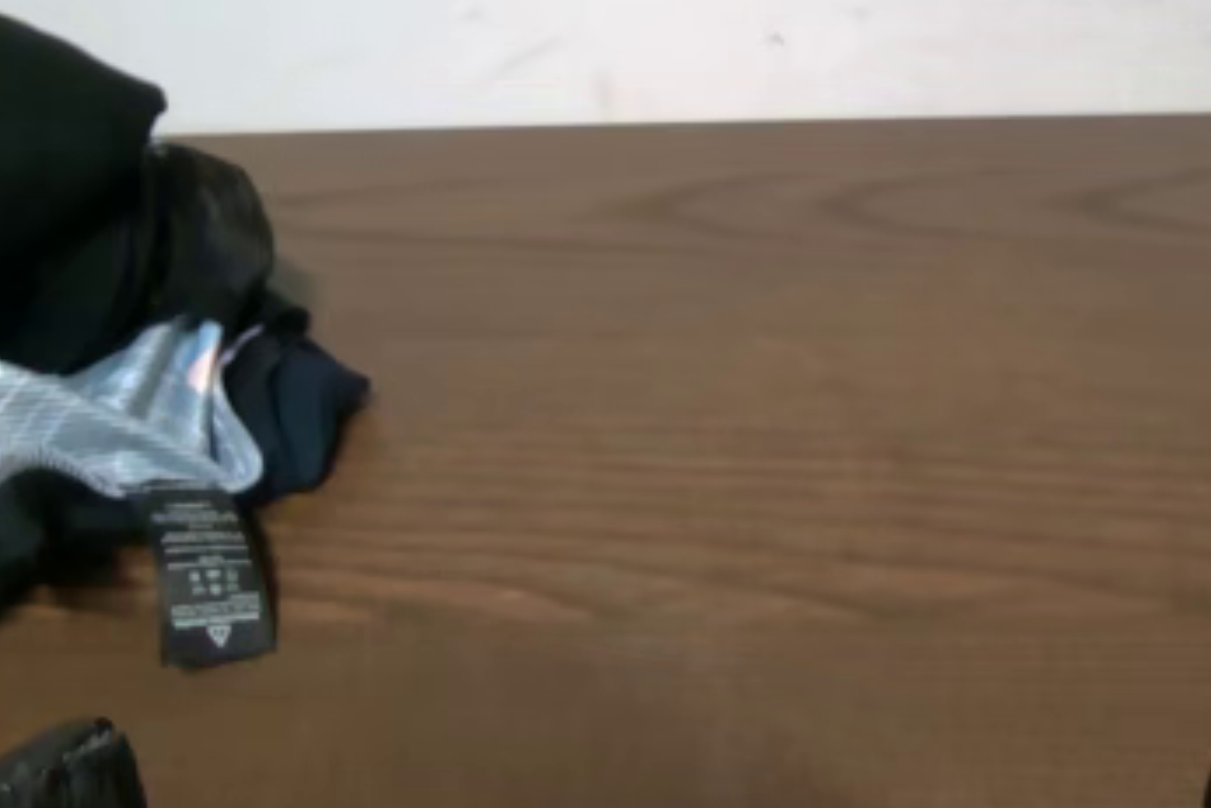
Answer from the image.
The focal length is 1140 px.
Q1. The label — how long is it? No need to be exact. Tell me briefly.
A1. Roughly 2 inches at its longest.

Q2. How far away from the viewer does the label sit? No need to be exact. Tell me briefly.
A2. It's 12 inches away.

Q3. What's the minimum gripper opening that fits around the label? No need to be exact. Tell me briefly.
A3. 1 inch wide.

